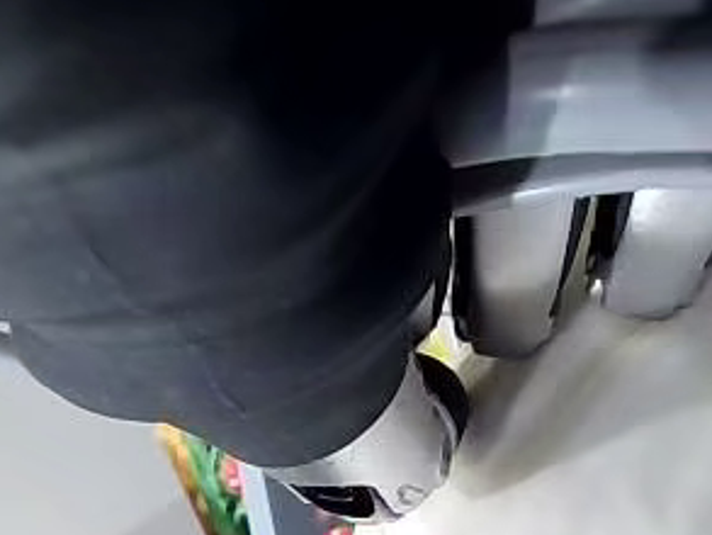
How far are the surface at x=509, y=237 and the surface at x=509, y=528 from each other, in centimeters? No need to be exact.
roughly 5 cm

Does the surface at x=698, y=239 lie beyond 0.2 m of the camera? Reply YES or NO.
NO

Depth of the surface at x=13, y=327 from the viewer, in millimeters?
74 mm from the camera.

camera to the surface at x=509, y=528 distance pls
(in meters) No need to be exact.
About 0.12 m.

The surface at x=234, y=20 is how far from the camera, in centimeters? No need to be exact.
It's 5 cm away.

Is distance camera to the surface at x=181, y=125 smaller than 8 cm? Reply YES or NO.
YES

